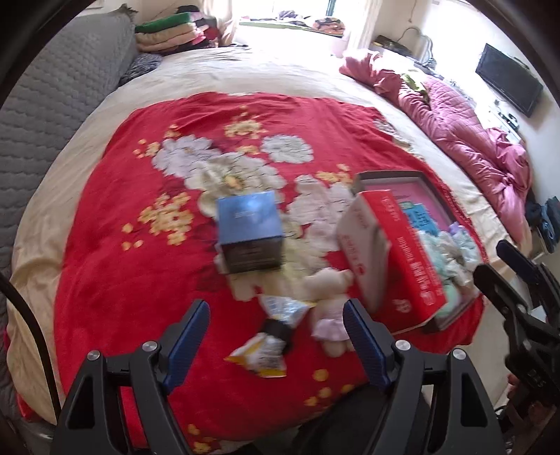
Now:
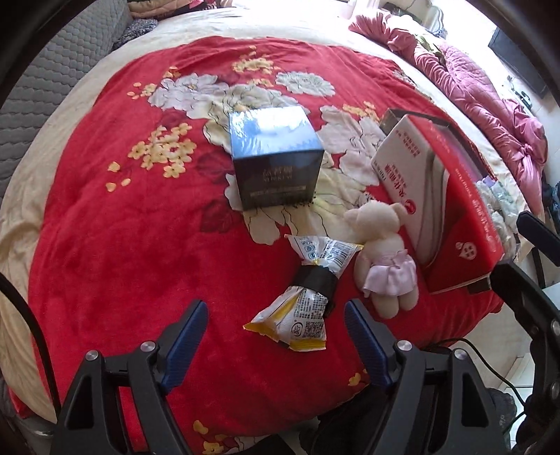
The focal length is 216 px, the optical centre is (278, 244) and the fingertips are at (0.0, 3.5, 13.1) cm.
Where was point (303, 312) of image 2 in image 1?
[266, 350]
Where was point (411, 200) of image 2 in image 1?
[362, 263]
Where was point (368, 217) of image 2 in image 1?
[319, 283]
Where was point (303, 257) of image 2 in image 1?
[268, 313]
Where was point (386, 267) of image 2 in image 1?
[331, 320]
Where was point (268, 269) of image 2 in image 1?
[244, 319]
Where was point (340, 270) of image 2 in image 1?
[296, 322]
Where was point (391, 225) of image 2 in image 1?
[337, 289]
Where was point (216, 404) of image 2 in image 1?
[206, 413]
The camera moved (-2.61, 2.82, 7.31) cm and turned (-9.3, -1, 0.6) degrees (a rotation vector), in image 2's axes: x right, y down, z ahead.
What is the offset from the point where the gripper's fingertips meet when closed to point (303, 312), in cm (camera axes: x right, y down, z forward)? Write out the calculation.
Match in image 1: (266, 350)
Lens distortion: too large to triangulate
Estimated depth ≈ 14.8 cm
Right of the camera ≈ 1.9 cm
Down from the camera ≈ 4.8 cm
Offset = (right, down, depth) − fingertips = (1.9, 4.8, 14.8) − (0.0, 3.5, 13.1) = (1.9, 1.3, 1.7) cm
Is that point where the fingertips would close? maybe
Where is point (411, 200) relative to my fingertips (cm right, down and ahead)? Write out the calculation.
Match in image 1: (362, 263)
Lens distortion: too large to triangulate
Estimated depth ≈ 19.3 cm
Right of the camera ≈ 14.1 cm
Down from the camera ≈ -4.8 cm
Offset = (right, down, depth) − fingertips = (14.1, -4.8, 19.3) − (0.0, 3.5, 13.1) = (14.1, -8.3, 6.2) cm
Is that point where the fingertips would close? no
